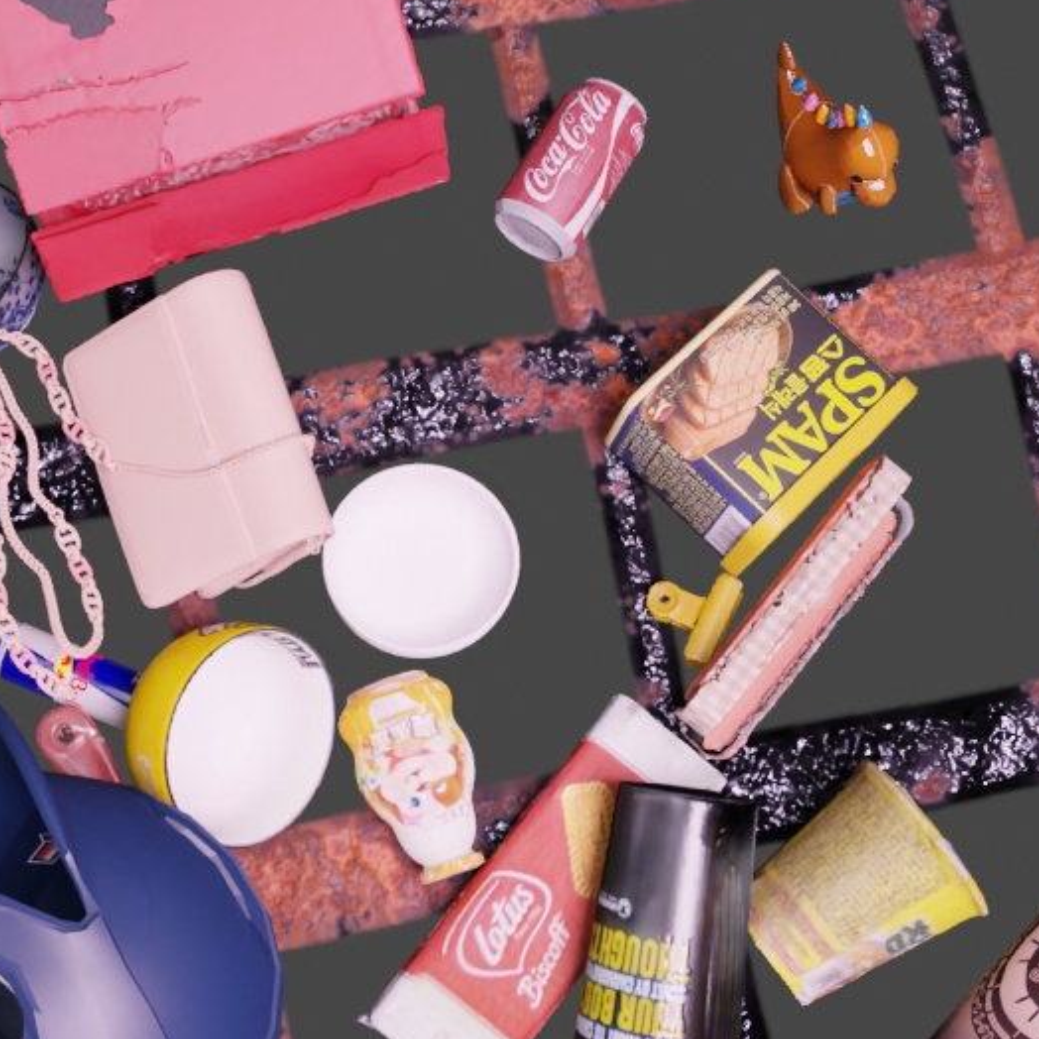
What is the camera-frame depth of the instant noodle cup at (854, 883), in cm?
95.3
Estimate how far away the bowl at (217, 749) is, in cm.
95.4
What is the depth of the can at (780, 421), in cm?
99.6
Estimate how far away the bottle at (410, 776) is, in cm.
96.7
